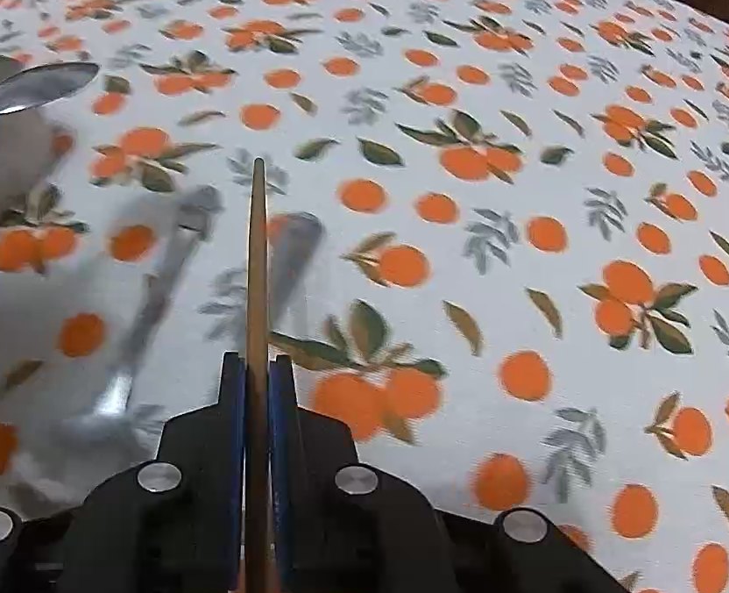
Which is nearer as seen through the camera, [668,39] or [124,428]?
[124,428]

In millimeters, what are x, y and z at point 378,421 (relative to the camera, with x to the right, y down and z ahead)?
(6, 43, 184)

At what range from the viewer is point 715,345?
0.211 meters

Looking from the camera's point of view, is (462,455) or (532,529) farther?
(462,455)

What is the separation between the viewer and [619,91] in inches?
12.69

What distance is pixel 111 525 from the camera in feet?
0.217

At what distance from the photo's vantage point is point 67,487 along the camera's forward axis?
6.14 inches

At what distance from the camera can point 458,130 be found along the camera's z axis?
0.915ft

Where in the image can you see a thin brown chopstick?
(258,253)

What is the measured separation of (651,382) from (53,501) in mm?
228

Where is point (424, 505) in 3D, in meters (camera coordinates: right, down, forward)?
(0.010, 0.032, 0.080)

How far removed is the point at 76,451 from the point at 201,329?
66mm

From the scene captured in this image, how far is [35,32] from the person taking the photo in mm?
333

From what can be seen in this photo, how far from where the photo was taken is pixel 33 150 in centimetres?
22.6

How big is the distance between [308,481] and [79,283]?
165 millimetres

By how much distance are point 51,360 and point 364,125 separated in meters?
0.192

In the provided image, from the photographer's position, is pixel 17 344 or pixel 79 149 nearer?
pixel 17 344

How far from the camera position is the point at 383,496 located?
8.2cm
